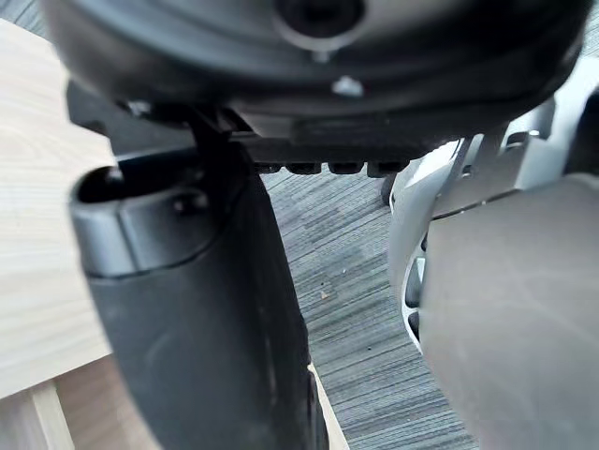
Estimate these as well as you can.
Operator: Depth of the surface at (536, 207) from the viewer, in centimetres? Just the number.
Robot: 7.5
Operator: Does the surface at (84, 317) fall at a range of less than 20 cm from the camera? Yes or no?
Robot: No.
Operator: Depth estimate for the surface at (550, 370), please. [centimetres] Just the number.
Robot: 5.7
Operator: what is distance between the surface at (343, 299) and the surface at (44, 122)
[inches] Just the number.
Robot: 22.8
